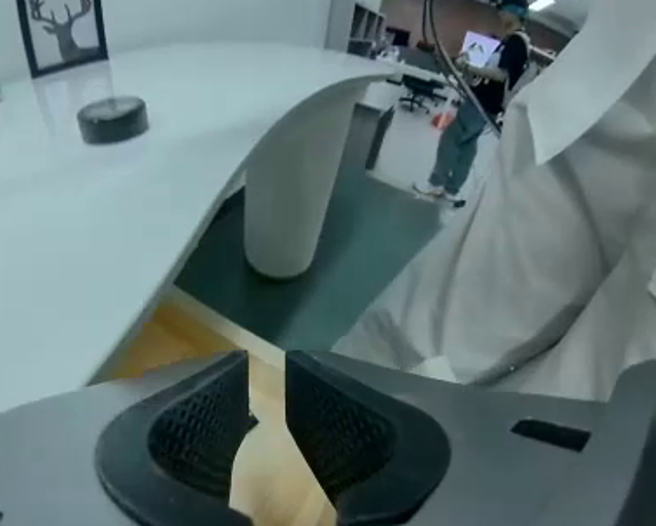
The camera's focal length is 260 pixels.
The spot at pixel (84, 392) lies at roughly 5.1 cm from the camera.
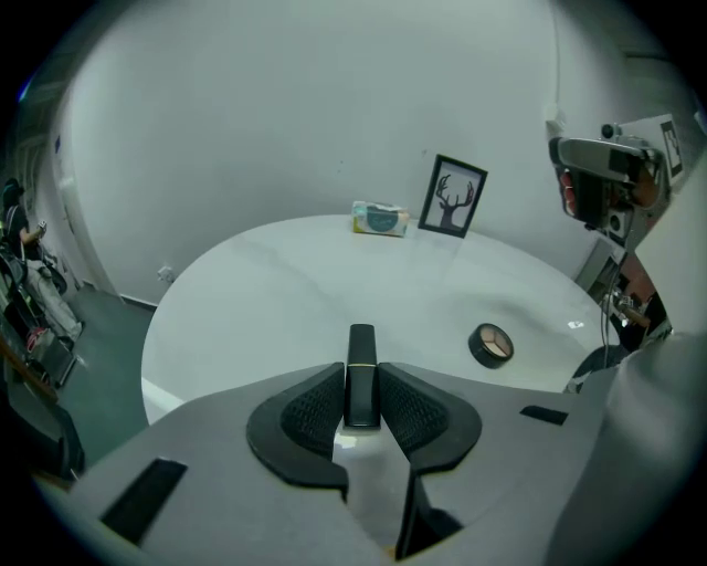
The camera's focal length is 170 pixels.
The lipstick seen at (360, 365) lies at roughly 10.6 cm from the camera.
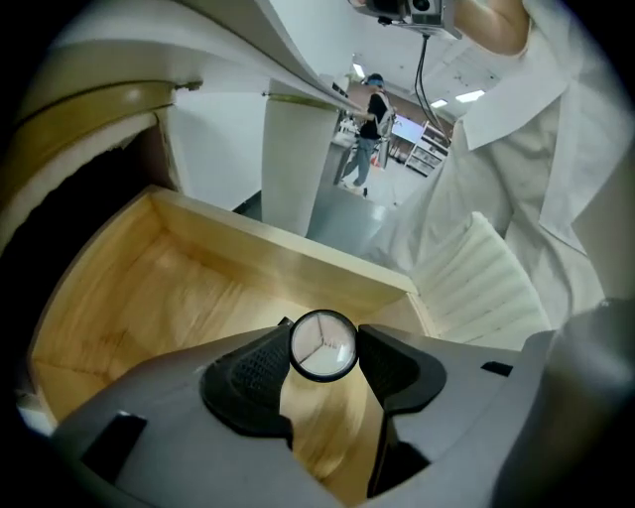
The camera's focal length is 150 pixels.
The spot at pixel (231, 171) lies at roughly 65.0 cm from the camera.
